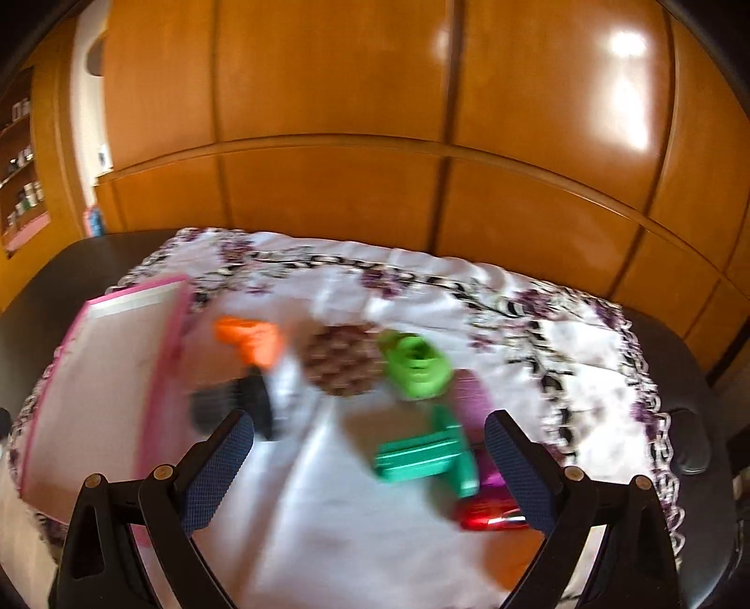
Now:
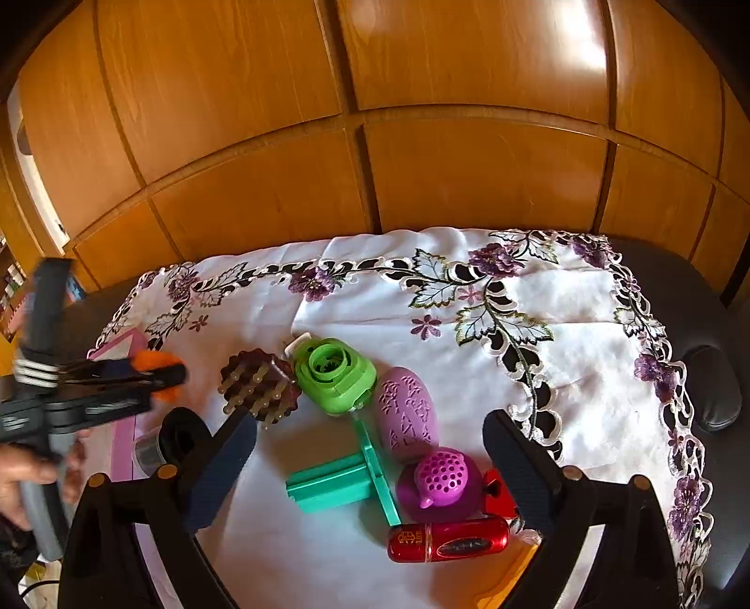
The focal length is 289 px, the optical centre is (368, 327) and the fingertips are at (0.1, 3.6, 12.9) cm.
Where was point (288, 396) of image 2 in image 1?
[369, 375]
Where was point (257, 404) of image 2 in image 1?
[342, 377]
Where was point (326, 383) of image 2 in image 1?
[413, 369]
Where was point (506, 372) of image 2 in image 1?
[539, 392]
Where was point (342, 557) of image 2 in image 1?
[407, 527]
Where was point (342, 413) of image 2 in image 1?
[422, 398]
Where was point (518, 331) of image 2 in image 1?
[548, 363]
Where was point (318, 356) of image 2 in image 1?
[408, 345]
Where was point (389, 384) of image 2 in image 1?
[462, 381]
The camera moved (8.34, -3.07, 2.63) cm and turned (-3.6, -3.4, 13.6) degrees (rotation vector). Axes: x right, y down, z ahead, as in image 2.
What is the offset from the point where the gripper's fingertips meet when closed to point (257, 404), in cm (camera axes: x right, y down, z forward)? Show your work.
Same point in image 1: (342, 377)
Lens distortion: too large to triangulate
Estimated depth: about 19.8 cm
Right of the camera: about -8.3 cm
Down from the camera: about 5.8 cm
From the fingertips = (right, down, depth) - fingertips = (-8.3, 5.8, 19.8) - (0.1, 3.6, 12.9) = (-8.4, 2.2, 6.9) cm
Is that point where the fingertips would close? no
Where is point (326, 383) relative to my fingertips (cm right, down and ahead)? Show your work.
Same point in image 1: (413, 369)
Lens distortion: small
With the camera's turn undone = (413, 369) rotated by (3.6, 3.4, -13.6) degrees = (437, 337)
Parallax in x = 437 - 326 = 111 px
Pixels from centre = 437 - 368 = 69 px
Depth = (focal length * move right - pixels from centre * move ahead) / parallax = (289 * 8.34 - 69 * 2.63) / 111 = (2410.26 - 181.47) / 111 = 2228.79 / 111 = 20.1 cm
Right of the camera = (x - centre x) * depth / focal length = (326 - 368) * 20.1 / 289 = -2.9 cm
Down from the camera = (y - centre y) * depth / focal length = (383 - 327) * 20.1 / 289 = 3.9 cm
From the fingertips = (right, down, depth) - fingertips = (-2.9, 3.9, 20.1) - (0.1, 3.6, 12.9) = (-3.0, 0.3, 7.2) cm
Is that point where the fingertips would close? no
